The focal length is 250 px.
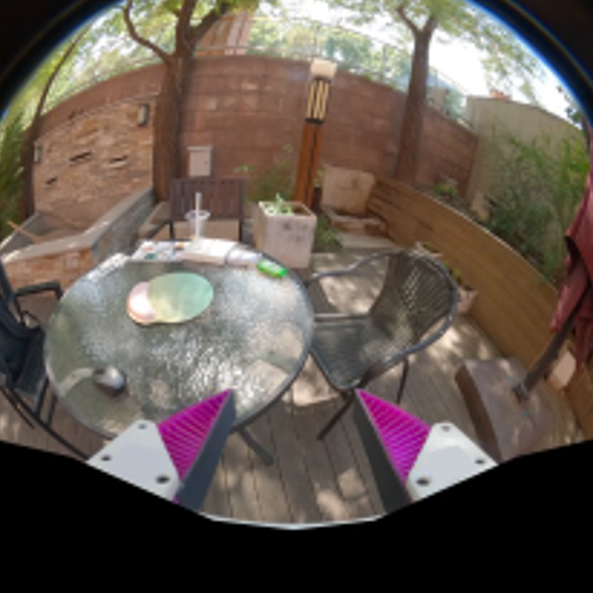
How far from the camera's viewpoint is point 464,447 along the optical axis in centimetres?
7.1

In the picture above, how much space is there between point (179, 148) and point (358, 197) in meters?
2.811

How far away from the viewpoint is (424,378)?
56.25 inches

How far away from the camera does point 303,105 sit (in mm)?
2802

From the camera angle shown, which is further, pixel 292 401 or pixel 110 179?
pixel 110 179

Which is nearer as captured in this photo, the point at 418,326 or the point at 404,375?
the point at 418,326

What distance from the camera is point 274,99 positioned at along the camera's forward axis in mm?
2672

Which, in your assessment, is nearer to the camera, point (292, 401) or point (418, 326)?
point (418, 326)

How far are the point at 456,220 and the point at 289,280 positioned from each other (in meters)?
2.372

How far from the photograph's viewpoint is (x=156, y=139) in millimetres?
2373

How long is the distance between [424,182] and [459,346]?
11.558ft

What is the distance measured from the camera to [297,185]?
8.013 feet

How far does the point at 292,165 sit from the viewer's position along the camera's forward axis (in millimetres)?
3309

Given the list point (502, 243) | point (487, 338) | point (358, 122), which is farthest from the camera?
point (358, 122)

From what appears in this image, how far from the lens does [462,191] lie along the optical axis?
13.660 ft

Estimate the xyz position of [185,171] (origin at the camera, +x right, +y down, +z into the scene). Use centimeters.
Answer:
(-156.4, -178.7, 300.5)

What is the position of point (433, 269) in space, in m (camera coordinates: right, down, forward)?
(0.589, -0.120, 0.968)

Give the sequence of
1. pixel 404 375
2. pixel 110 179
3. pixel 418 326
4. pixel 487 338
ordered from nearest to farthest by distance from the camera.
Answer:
pixel 418 326
pixel 404 375
pixel 487 338
pixel 110 179

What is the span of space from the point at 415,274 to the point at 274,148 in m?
3.028

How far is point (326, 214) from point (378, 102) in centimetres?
216.9

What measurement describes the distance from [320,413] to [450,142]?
5.149 meters

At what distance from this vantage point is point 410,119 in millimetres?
2669

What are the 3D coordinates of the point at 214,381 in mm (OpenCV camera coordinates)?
(-155, 160, 441)
